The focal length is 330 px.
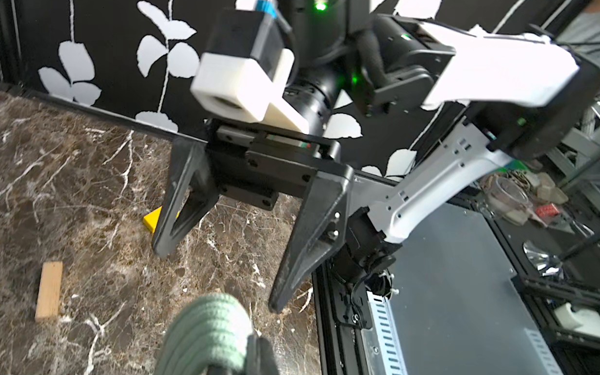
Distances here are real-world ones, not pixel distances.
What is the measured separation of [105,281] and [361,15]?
46.9cm

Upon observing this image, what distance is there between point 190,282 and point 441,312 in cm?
50.2

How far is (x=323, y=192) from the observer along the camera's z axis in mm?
195

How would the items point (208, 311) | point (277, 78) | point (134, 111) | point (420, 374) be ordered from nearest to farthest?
point (208, 311), point (277, 78), point (420, 374), point (134, 111)

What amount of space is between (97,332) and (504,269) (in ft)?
2.939

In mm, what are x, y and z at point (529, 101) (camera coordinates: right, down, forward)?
(231, -85, 377)

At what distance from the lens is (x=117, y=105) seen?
71.5 centimetres

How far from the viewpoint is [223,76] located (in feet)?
0.473

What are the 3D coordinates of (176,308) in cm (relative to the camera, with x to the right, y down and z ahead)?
(-18.8, 17.0, 47.9)

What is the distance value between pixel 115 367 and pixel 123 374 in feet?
0.043

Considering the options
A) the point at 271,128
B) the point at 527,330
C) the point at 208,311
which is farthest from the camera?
the point at 527,330

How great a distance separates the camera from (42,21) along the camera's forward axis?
1.883ft

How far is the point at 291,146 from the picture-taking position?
8.32 inches

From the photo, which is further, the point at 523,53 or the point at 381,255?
the point at 381,255

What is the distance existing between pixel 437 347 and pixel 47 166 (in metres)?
0.767

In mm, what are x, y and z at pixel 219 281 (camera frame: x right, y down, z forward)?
(-137, 146, 537)

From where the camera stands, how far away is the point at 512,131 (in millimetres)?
426

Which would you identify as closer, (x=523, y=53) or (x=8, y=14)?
(x=523, y=53)

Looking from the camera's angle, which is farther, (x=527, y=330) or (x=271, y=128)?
(x=527, y=330)

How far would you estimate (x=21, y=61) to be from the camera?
24.27 inches

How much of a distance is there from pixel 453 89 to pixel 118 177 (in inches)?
21.62

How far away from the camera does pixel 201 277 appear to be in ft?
1.728

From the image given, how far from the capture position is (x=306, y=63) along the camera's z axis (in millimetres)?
230
